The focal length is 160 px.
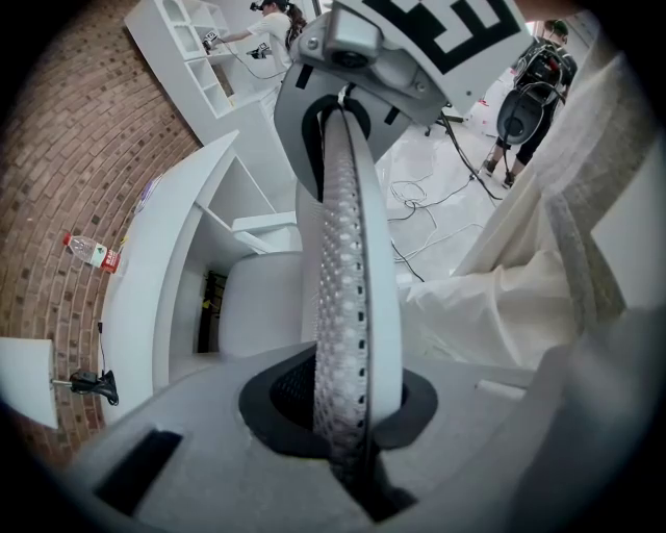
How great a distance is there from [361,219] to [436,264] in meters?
1.018

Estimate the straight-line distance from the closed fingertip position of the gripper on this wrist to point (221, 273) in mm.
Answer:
1095

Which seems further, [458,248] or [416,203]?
[416,203]

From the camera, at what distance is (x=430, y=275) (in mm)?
852

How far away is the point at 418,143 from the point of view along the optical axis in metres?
1.375

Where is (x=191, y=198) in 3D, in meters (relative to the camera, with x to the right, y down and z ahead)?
(-0.387, -0.173, 0.328)

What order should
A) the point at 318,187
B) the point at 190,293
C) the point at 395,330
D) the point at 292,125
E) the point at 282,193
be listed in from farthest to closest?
the point at 282,193
the point at 190,293
the point at 318,187
the point at 292,125
the point at 395,330

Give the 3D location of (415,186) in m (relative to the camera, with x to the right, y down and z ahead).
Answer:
(0.668, -0.606, 1.123)

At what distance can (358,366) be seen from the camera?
0.047m

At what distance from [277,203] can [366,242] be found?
1.397 meters

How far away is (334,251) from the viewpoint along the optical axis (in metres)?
0.063

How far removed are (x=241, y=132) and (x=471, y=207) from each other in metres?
1.855

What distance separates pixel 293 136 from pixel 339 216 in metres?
0.086

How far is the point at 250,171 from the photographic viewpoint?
3.853ft

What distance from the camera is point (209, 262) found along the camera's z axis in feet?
2.475

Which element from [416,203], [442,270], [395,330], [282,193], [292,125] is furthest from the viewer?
[282,193]

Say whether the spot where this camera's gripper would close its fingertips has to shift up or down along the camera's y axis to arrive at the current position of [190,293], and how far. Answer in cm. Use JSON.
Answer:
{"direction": "down", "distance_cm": 11.2}

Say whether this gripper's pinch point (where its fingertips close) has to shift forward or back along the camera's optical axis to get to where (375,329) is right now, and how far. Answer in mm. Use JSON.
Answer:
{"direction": "back", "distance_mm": 61}

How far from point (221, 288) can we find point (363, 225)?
1195 millimetres

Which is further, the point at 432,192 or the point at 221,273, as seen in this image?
the point at 432,192

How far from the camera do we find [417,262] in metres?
0.892

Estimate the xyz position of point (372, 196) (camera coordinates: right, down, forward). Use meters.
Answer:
(0.017, -0.029, 0.066)

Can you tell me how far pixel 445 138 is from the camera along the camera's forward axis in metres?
1.379

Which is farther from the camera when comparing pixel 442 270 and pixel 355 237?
pixel 442 270

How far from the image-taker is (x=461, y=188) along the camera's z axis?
1.063m

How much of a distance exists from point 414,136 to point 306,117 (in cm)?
213.7

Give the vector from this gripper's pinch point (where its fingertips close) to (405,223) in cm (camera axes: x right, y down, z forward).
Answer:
(48.5, -31.6, 89.9)
